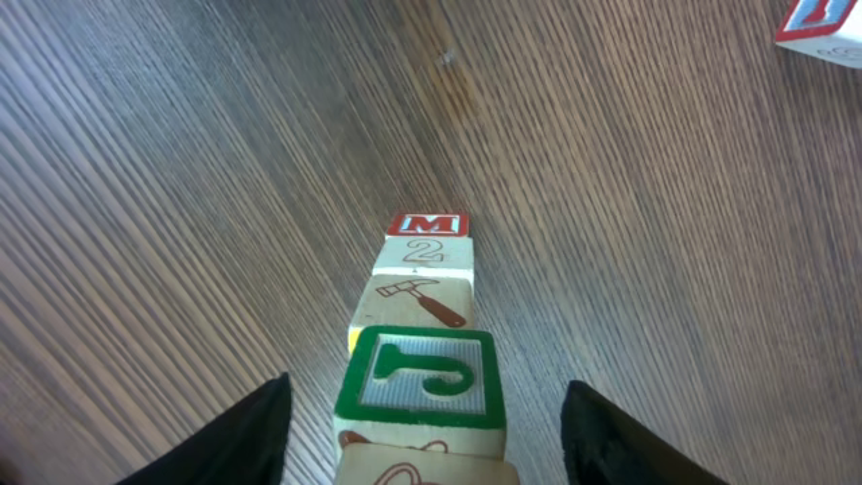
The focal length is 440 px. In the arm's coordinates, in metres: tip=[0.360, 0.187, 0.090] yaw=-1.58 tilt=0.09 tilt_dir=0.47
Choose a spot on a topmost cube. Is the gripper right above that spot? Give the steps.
Topmost cube: pixel (822, 28)
Where the gripper would land: (437, 241)
Offset right in the image ≈ 0.117 m
Offset up in the image ≈ 0.081 m
Image right, in the arm's axes = (cos(yaw), sin(yaw)) = (cos(-1.58), sin(-1.58)) = (-0.009, -1.000)
Image up, in the arm's axes = (-sin(yaw), cos(yaw)) = (1.000, -0.009)
Move = offset right × image right + offset up × image up = 0.117 × (-0.009, -1.000) + 0.081 × (1.000, -0.009) = (0.080, -0.118) m
New position = tip + move = (0.360, 0.187) + (0.080, -0.118) = (0.440, 0.069) m
Distance to move = √(0.080² + (-0.118)²) = 0.143 m
Lined up (within 0.02 m)? 0.143 ≥ 0.02, so no
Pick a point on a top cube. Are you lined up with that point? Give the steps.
Top cube: pixel (411, 224)
Where the gripper would land: (437, 241)
Offset right in the image ≈ -0.010 m
Offset up in the image ≈ 0.012 m
Image right, in the arm's axes = (cos(yaw), sin(yaw)) = (cos(-1.58), sin(-1.58)) = (-0.009, -1.000)
Image up, in the arm's axes = (-sin(yaw), cos(yaw)) = (1.000, -0.009)
Move = offset right × image right + offset up × image up = -0.010 × (-0.009, -1.000) + 0.012 × (1.000, -0.009) = (0.012, 0.010) m
New position = tip + move = (0.360, 0.187) + (0.012, 0.010) = (0.372, 0.197) m
Distance to move = √(0.012² + 0.010²) = 0.016 m
Lined up (within 0.02 m)? 0.016 < 0.02, so yes
